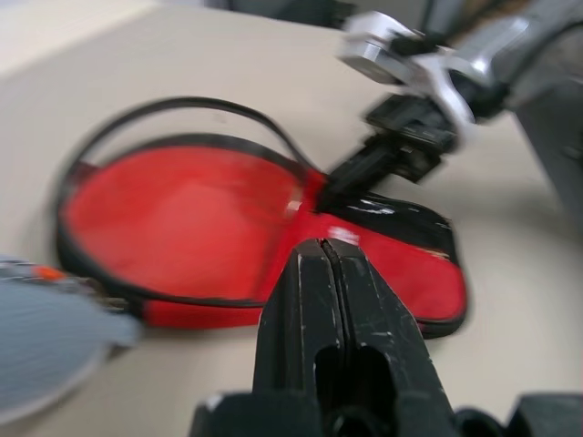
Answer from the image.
Operator: What's the camera-distance offset of pixel 579,260 beyond pixel 442,303 in cm?
Robot: 5.9 cm
Operator: Which sits in front relative to the camera, pixel 236,148 or pixel 408,99?
Robot: Pixel 408,99
Operator: Could you estimate how far pixel 572,21 is from the camera in cm?
Robot: 23.1 cm
Operator: What's the depth of pixel 464,339 in this frame in cm?
Robot: 21.3 cm
Operator: What's the range from the camera to pixel 429,223 in cm?
Robot: 27.2 cm
Operator: What is the true 3D distance from pixel 442,303 to pixel 429,223 in cm?
Robot: 7.6 cm
